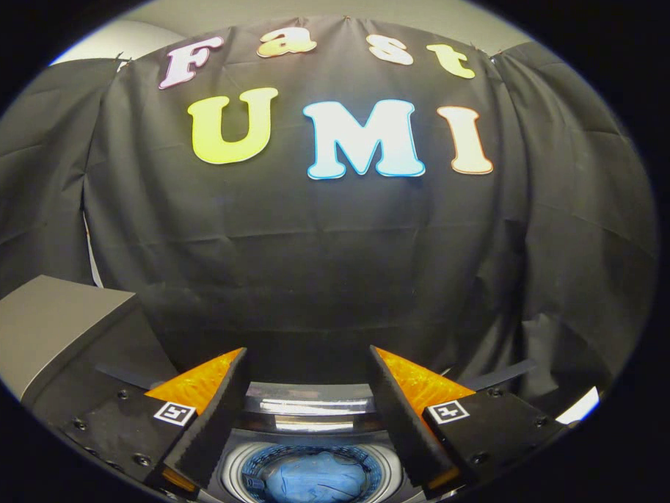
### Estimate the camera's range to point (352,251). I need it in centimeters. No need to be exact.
Approx. 74 cm

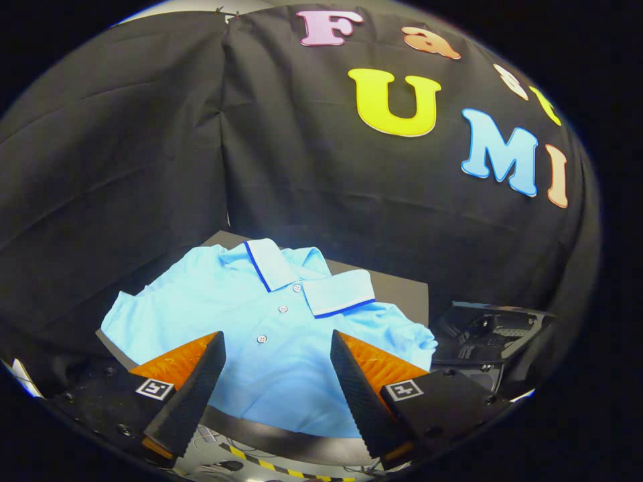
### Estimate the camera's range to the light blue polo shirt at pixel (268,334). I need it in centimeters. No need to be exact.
Approx. 19 cm

